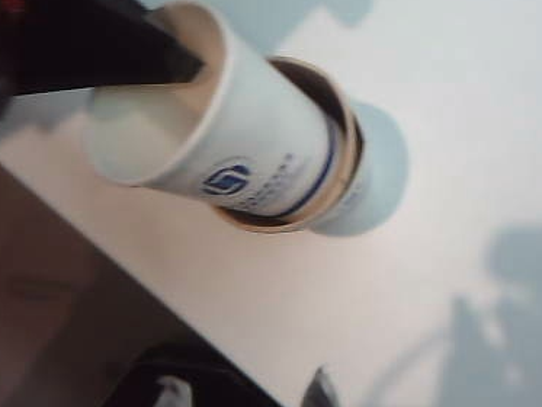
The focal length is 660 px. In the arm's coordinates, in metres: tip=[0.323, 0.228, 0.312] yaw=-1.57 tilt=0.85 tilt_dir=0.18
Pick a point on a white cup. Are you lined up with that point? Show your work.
White cup: pixel (234, 140)
Where the gripper would land if lowered straight down: (405, 340)
Error right in the image ≈ -0.043 m
Error up in the image ≈ 0.067 m
Image right, in the arm's axes = (cos(yaw), sin(yaw)) = (cos(-1.57), sin(-1.57)) = (0.001, -1.000)
Image up, in the arm's axes = (-sin(yaw), cos(yaw)) = (1.000, 0.001)
Move = error right × image right + error up × image up = -0.043 × (0.001, -1.000) + 0.067 × (1.000, 0.001) = (0.067, 0.043) m
New position = tip + move = (0.323, 0.228) + (0.067, 0.043) = (0.390, 0.271) m
Distance to move = √(0.067² + 0.043²) = 0.080 m
Lined up (within 0.02 m)? 0.080 ≥ 0.02, so no
